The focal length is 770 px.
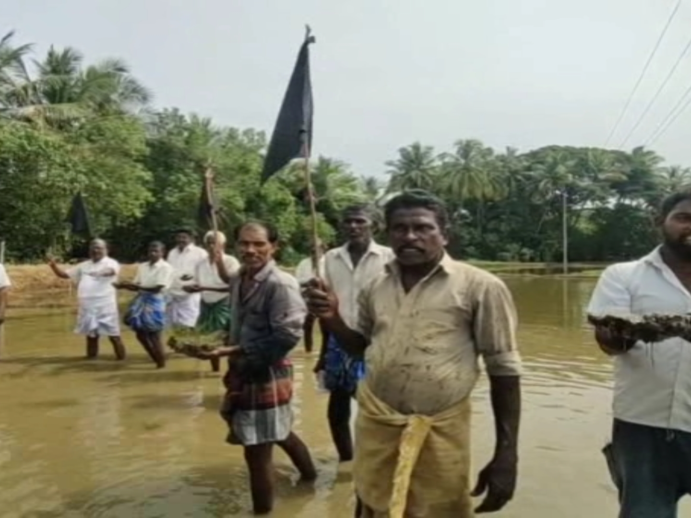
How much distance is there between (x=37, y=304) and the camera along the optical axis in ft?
59.5

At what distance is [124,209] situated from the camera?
24157mm

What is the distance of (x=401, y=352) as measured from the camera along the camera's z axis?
2766 millimetres

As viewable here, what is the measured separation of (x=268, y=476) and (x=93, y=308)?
5700mm

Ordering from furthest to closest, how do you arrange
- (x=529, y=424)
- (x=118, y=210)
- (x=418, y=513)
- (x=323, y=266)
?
1. (x=118, y=210)
2. (x=529, y=424)
3. (x=323, y=266)
4. (x=418, y=513)

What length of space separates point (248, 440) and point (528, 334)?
30.4 feet

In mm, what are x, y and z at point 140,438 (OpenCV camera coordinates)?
(-1529, 1342, 5685)

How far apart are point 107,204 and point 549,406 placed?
63.5 ft

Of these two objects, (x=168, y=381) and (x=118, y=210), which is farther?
(x=118, y=210)

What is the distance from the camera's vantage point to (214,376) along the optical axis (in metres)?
8.22

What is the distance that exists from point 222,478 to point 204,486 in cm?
17

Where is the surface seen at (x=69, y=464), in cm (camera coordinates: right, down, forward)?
(-183, 136, 502)

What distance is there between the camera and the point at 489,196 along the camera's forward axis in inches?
2245

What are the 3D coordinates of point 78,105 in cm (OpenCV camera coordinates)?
(-951, -548, 2699)

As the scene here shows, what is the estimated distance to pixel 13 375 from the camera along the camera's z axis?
26.9 ft

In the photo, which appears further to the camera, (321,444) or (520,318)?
(520,318)

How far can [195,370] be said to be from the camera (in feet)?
28.1

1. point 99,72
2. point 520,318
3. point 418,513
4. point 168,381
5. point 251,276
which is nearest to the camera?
point 418,513

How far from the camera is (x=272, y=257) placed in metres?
4.18

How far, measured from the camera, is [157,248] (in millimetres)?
9045

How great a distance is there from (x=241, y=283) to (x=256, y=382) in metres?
0.54

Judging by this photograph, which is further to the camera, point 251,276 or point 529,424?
point 529,424

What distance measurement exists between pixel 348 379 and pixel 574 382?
4224 mm
